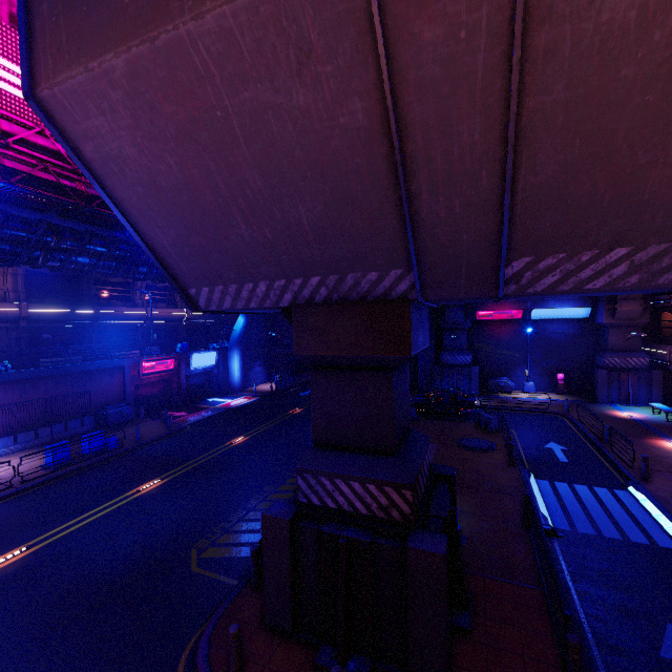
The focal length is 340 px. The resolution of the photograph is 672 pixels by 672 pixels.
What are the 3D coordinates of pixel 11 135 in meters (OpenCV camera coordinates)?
(-21.47, -13.22, 22.20)

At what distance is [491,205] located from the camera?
498cm

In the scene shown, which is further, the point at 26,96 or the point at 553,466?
the point at 553,466

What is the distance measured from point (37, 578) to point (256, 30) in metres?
14.4

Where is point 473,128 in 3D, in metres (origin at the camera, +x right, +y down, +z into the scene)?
(1.77, -2.68, 4.34)

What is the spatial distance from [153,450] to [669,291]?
22.7m

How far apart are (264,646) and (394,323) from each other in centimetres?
753

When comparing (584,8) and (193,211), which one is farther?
(193,211)

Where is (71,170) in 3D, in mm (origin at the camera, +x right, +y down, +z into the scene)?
(-20594, -12897, 26203)

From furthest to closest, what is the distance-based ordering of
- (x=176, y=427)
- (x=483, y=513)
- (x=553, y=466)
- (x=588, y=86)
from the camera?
(x=176, y=427) > (x=553, y=466) > (x=483, y=513) > (x=588, y=86)

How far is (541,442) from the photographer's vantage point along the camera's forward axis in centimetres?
1941

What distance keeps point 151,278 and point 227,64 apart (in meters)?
22.2

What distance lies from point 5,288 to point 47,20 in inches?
1060

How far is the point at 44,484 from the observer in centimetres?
1568

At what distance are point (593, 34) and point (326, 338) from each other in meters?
5.83

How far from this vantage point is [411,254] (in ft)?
19.3

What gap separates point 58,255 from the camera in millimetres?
17812

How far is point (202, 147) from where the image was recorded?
17.9 ft

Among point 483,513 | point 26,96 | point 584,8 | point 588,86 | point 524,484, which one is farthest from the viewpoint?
point 524,484

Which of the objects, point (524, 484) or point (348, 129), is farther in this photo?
point (524, 484)

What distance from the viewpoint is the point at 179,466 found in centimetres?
1730

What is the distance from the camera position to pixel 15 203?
1438 centimetres

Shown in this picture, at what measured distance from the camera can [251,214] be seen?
20.2ft
